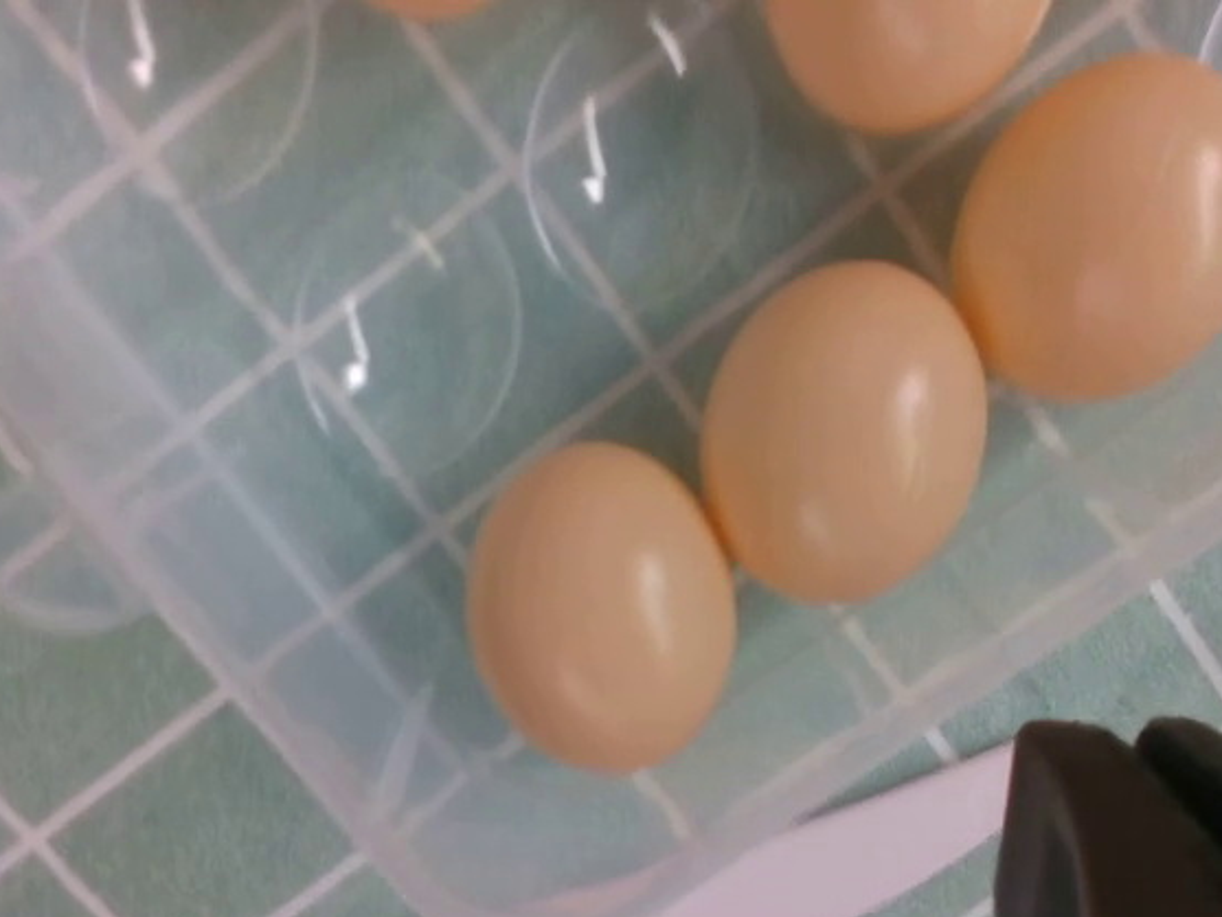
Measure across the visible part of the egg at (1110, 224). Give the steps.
Actual size ≈ 4.3 cm
Opposite edges: (1011, 125), (1219, 332)
Apparent size = √((1219 - 1011)² + (332 - 125)²) = 293 px
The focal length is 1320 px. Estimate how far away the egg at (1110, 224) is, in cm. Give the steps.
Distance from the camera = focal length · actual size / apparent size = 1320 · 4.3 / 293 = 19.4 cm
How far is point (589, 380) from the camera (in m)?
0.232
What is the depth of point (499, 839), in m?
0.247
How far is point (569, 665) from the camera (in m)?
0.195
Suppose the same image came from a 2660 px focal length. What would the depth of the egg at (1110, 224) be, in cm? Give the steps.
Distance from the camera = focal length · actual size / apparent size = 2660 · 4.3 / 293 = 39.0 cm
